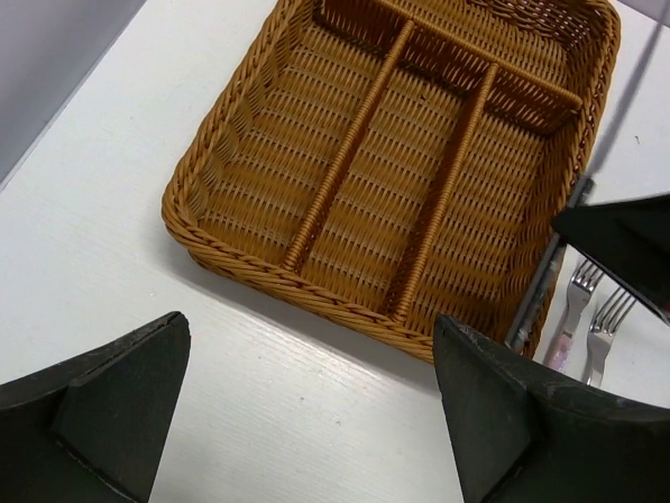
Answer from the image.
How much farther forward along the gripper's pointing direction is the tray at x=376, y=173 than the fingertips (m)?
0.240 meters ahead.
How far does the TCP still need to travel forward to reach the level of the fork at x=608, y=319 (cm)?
It's 14.5 centimeters.
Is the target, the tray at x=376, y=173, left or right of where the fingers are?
Should be right.
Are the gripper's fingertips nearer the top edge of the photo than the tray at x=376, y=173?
No.
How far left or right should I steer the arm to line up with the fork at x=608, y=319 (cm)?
Just about 26.9 centimeters right.
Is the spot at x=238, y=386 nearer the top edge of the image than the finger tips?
No.
